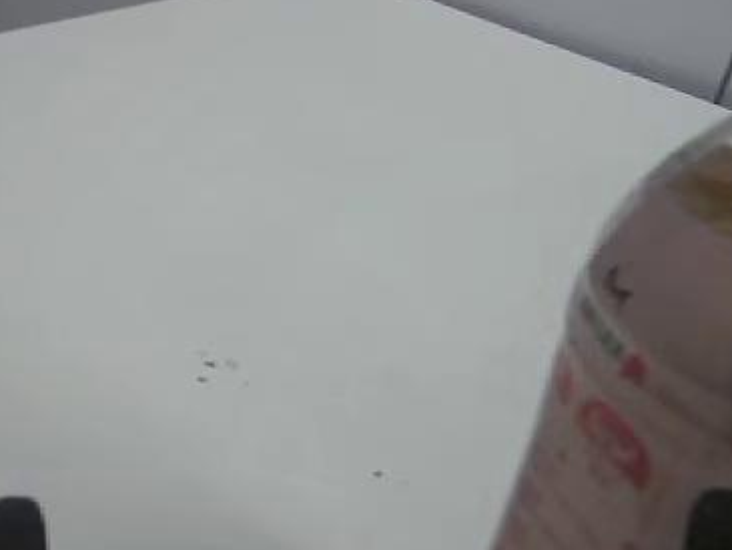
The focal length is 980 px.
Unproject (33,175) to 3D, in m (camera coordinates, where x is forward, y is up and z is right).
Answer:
(0.457, 0.046, -0.155)

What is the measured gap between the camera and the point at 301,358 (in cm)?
38.0

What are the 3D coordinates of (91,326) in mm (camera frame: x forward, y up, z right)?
(371, -19, -104)

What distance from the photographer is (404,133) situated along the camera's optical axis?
22.72 inches

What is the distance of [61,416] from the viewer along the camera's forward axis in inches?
12.94

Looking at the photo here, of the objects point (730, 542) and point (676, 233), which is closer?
point (730, 542)

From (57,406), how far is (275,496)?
0.268 feet

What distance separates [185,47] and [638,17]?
332mm

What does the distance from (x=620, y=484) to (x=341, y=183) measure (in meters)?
0.36

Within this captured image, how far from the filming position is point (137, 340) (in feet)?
1.21

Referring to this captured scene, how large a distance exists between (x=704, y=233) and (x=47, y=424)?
0.24m

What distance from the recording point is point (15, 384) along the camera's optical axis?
338mm

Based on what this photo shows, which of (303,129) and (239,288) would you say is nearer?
(239,288)

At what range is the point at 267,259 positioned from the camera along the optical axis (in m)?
0.44

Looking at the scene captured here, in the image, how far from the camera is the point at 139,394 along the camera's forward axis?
0.34 metres

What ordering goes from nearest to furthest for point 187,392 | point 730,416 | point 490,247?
point 730,416
point 187,392
point 490,247

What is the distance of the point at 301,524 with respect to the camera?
0.31 metres

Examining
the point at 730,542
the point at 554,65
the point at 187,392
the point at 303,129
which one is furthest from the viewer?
the point at 554,65

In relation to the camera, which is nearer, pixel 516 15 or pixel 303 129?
pixel 303 129

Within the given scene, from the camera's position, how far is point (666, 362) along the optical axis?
14.6 cm

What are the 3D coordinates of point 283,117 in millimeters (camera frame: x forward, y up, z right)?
(570, 91, -48)

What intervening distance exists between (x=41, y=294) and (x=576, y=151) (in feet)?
1.11

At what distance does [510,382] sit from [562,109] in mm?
308
